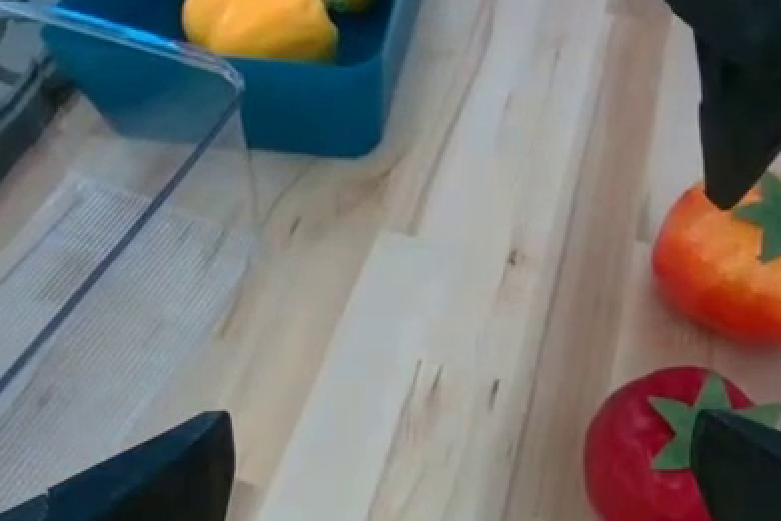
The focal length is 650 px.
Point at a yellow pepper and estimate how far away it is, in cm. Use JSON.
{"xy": [252, 8], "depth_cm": 33.9}
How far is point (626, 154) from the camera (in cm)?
36.7
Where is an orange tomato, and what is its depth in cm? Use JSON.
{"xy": [754, 262], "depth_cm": 26.1}
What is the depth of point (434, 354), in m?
0.30
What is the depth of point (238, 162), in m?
0.38
